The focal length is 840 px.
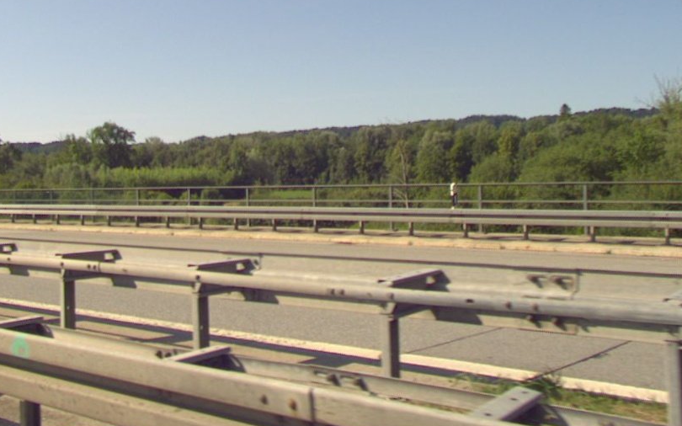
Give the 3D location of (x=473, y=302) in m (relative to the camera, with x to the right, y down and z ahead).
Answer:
(0.59, 0.40, 4.01)

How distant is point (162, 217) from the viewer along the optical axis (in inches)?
924

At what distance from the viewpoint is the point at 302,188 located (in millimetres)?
21907

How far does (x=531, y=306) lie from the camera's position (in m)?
3.88

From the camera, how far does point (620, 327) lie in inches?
160

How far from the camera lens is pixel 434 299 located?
406 centimetres

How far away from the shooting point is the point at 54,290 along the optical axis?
9.76m

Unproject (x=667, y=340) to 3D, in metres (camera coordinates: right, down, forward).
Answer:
(1.27, 0.49, 3.58)

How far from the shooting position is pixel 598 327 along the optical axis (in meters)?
4.09

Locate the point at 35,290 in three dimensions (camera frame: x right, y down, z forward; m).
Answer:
(-3.65, 0.90, 9.69)

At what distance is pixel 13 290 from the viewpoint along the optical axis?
956 cm

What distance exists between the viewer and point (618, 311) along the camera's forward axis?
3639 mm
